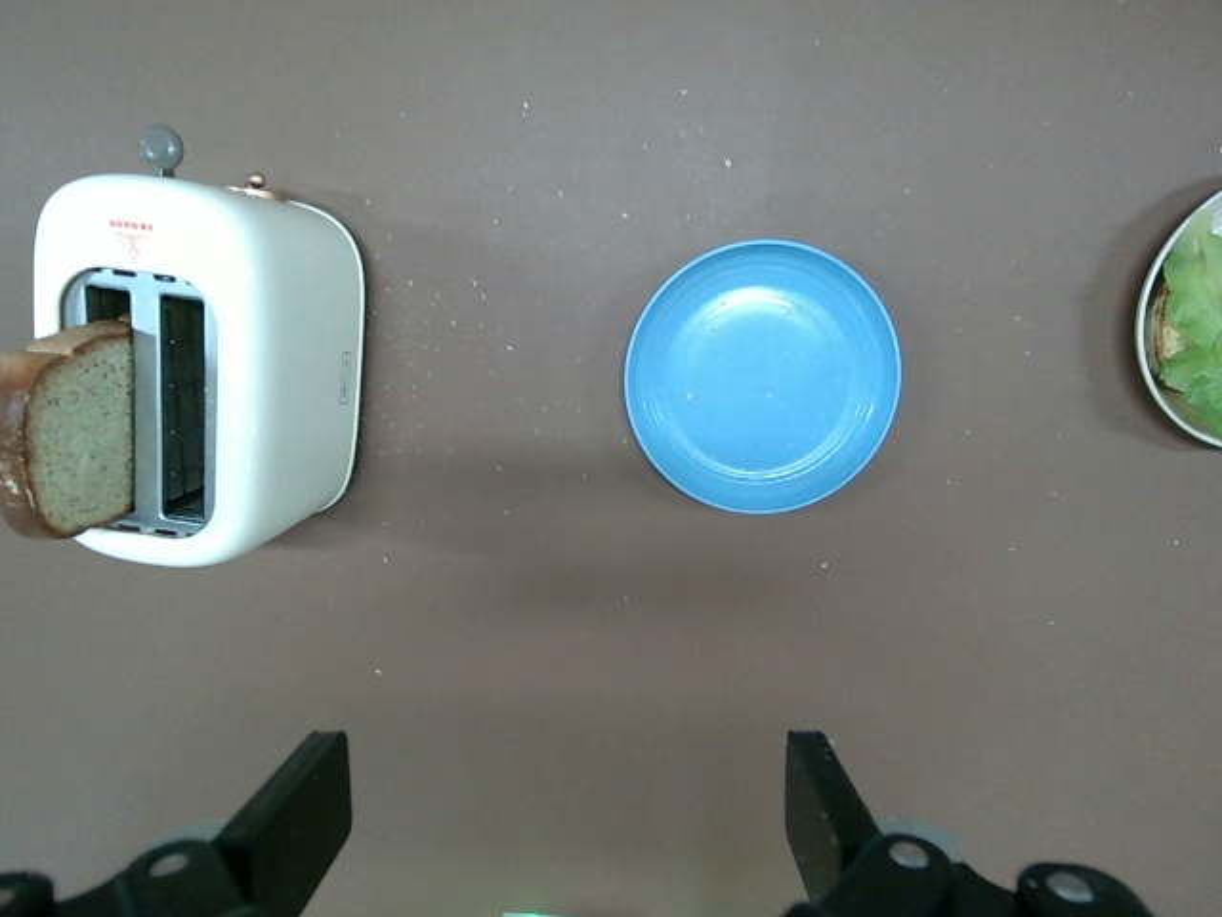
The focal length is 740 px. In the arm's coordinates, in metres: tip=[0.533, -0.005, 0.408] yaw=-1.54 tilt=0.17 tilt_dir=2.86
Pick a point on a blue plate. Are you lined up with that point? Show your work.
Blue plate: at (760, 373)
Spot straight below the gripper: (630, 418)
Gap right in the image ≈ 0.097 m
Gap up in the image ≈ 0.030 m
Image right, in the arm's axes = (cos(yaw), sin(yaw)) = (cos(-1.54), sin(-1.54)) = (0.031, -1.000)
Image up, in the arm's axes = (-sin(yaw), cos(yaw)) = (1.000, 0.031)
Move = gap right × image right + gap up × image up = 0.097 × (0.031, -1.000) + 0.030 × (1.000, 0.031) = (0.033, -0.096) m
Goal = tip + move = (0.533, -0.005) + (0.033, -0.096) = (0.566, -0.101) m
Distance to move = √(0.033² + (-0.096)²) = 0.102 m
Lined up (within 0.02 m)? 0.102 ≥ 0.02, so no
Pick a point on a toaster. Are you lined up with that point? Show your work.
Toaster: at (239, 281)
Spot straight below the gripper: (630, 418)
Gap right in the image ≈ -0.206 m
Gap up in the image ≈ 0.105 m
Image right, in the arm's axes = (cos(yaw), sin(yaw)) = (cos(-1.54), sin(-1.54)) = (0.031, -1.000)
Image up, in the arm's axes = (-sin(yaw), cos(yaw)) = (1.000, 0.031)
Move = gap right × image right + gap up × image up = -0.206 × (0.031, -1.000) + 0.105 × (1.000, 0.031) = (0.099, 0.209) m
Goal = tip + move = (0.533, -0.005) + (0.099, 0.209) = (0.632, 0.204) m
Distance to move = √(0.099² + 0.209²) = 0.231 m
Lined up (within 0.02 m)? 0.231 ≥ 0.02, so no
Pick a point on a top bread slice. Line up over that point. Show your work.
Top bread slice: at (65, 386)
Spot straight below the gripper: (630, 418)
Gap right in the image ≈ -0.274 m
Gap up in the image ≈ 0.056 m
Image right, in the arm's axes = (cos(yaw), sin(yaw)) = (cos(-1.54), sin(-1.54)) = (0.031, -1.000)
Image up, in the arm's axes = (-sin(yaw), cos(yaw)) = (1.000, 0.031)
Move = gap right × image right + gap up × image up = -0.274 × (0.031, -1.000) + 0.056 × (1.000, 0.031) = (0.048, 0.276) m
Goal = tip + move = (0.533, -0.005) + (0.048, 0.276) = (0.581, 0.271) m
Distance to move = √(0.048² + 0.276²) = 0.280 m
Already lined up (within 0.02 m)? 0.280 ≥ 0.02, so no
